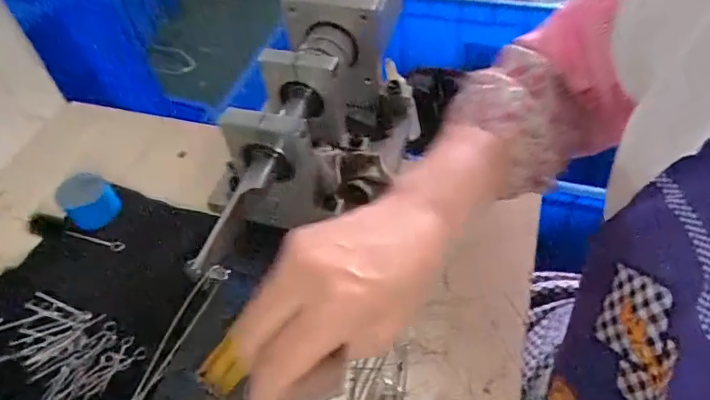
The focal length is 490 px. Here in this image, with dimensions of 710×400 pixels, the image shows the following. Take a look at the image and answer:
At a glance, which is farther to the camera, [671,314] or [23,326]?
[23,326]

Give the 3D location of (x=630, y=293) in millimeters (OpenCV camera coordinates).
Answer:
(140, 48, 252)

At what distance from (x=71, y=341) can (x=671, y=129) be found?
46.4 cm

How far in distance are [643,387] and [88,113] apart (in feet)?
2.138

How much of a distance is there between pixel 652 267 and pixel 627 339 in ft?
0.130

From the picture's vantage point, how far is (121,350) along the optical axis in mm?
420

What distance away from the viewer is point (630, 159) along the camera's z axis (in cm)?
28.4

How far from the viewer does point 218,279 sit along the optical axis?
299 mm

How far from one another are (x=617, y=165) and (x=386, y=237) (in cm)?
15.2

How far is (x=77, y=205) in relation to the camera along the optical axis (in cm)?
49.0

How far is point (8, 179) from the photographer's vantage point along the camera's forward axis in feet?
1.847

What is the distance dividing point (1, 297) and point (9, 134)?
0.751 feet

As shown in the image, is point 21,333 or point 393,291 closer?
point 393,291

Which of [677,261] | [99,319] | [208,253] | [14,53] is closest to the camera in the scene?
[677,261]

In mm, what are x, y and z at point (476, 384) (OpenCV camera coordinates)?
(98, 149, 399)

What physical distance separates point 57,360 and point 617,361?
1.321 ft

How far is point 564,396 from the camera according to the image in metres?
0.290

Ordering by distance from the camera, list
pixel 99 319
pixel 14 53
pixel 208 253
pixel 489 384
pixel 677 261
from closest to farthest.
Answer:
1. pixel 677 261
2. pixel 208 253
3. pixel 489 384
4. pixel 99 319
5. pixel 14 53

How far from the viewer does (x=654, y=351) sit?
236 mm

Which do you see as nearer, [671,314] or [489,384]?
[671,314]

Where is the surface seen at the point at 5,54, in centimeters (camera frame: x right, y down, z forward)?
(-39.9, -16.6, 56.5)

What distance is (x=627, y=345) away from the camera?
0.821 ft

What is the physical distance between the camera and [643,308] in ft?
0.788
